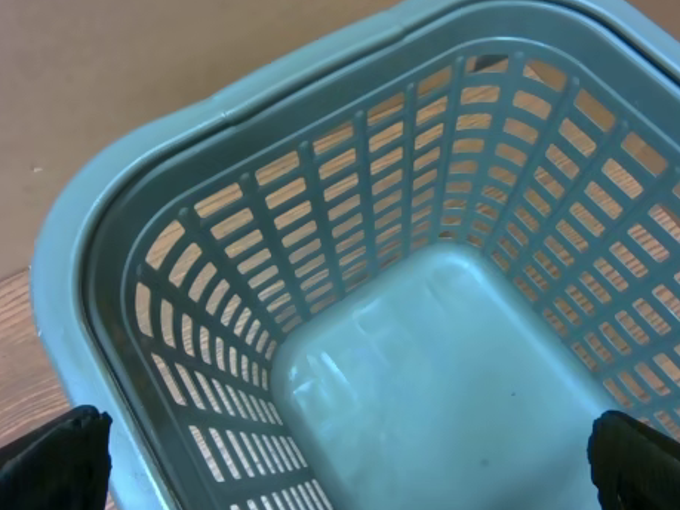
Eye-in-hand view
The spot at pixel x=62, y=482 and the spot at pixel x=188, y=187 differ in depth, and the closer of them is the spot at pixel x=62, y=482.
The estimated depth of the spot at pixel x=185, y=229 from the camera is 242 millimeters.
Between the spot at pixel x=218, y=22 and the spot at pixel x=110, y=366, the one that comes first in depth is the spot at pixel x=110, y=366.
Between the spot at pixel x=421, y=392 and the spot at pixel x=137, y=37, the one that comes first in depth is the spot at pixel x=137, y=37.
